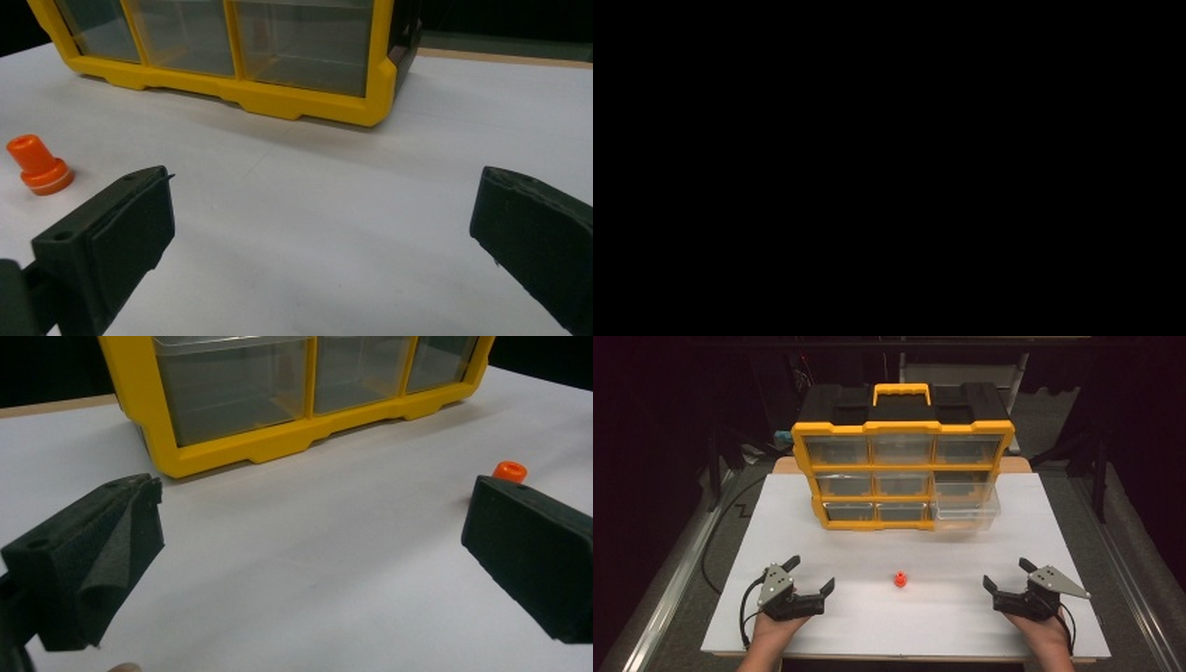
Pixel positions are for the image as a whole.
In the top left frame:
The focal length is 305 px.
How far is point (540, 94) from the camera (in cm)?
28.4
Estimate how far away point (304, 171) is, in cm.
21.5
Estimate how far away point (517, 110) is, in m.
0.264
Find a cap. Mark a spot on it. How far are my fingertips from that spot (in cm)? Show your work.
Where the fingertips would meet: at (319, 185), depth ≈ 11.2 cm
Cap: at (37, 166), depth ≈ 19.8 cm
Forward = object depth - fingertip depth = 19.8 - 11.2 = 8.6 cm
Right of the fingertips ≈ -17.9 cm
Down from the fingertips ≈ -0.7 cm
Distance = √(forward² + right² + down²) = √(8.6² + (-17.9)² + (-0.7)²) = 19.9 cm
